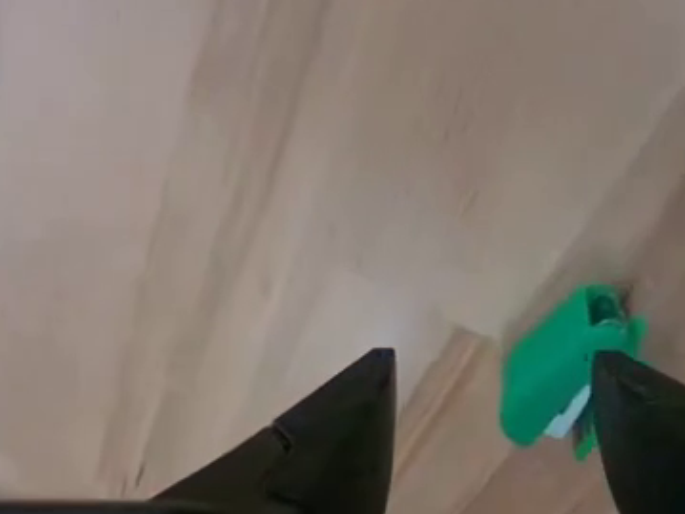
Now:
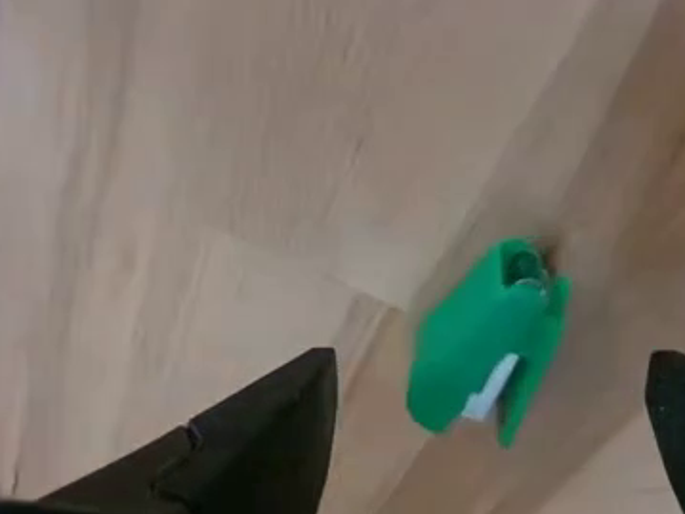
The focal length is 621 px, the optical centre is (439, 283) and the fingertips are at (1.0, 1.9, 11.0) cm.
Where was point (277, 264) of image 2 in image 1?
[391, 297]
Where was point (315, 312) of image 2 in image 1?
[421, 339]
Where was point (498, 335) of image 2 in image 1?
[581, 365]
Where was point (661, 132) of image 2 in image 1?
out of view
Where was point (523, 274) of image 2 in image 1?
[606, 315]
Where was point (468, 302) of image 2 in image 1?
[552, 337]
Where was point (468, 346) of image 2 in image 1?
[553, 374]
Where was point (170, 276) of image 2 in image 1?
[299, 303]
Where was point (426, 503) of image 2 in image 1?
[503, 511]
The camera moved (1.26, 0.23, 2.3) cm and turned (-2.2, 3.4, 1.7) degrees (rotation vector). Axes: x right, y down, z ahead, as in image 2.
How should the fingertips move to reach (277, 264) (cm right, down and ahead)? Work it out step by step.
Match in image 1: (391, 297)
Lens distortion: small
Without the rotation = (391, 297) rotated by (2.2, -3.4, -1.7) degrees = (354, 275)
Disparity in x = 354 - 277 = 77 px
Pixels from centre = 354 - 439 = -85 px
Depth = (focal length × move right - pixels from centre × move ahead) / disparity = (621 × 1.26 - (-85) × 2.3) / 77 = (782.46 - (-195.5)) / 77 = 977.96 / 77 = 12.7 cm
Right of the camera = (x - centre x) × depth / focal length = (277 - 439) × 12.7 / 621 = -3.3 cm
Down from the camera = (y - centre y) × depth / focal length = (264 - 283) × 12.7 / 621 = -0.4 cm
Offset = (right, down, depth) - fingertips = (-3.3, -0.4, 12.7) - (1.0, 1.9, 11.0) = (-4.3, -2.3, 1.7) cm
Between the fingers? no
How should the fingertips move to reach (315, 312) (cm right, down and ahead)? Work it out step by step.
Match in image 1: (421, 339)
Lens distortion: small
Without the rotation = (421, 339) rotated by (2.2, -3.4, -1.7) degrees = (385, 316)
Disparity in x = 385 - 315 = 70 px
Pixels from centre = 385 - 439 = -54 px
Depth = (focal length × move right - pixels from centre × move ahead) / disparity = (621 × 1.26 - (-54) × 2.3) / 70 = (782.46 - (-124.2)) / 70 = 906.66 / 70 = 13.0 cm
Right of the camera = (x - centre x) × depth / focal length = (315 - 439) × 13.0 / 621 = -2.6 cm
Down from the camera = (y - centre y) × depth / focal length = (312 - 283) × 13.0 / 621 = 0.6 cm
Offset = (right, down, depth) - fingertips = (-2.6, 0.6, 13.0) - (1.0, 1.9, 11.0) = (-3.6, -1.3, 2.0) cm
Between the fingers? no
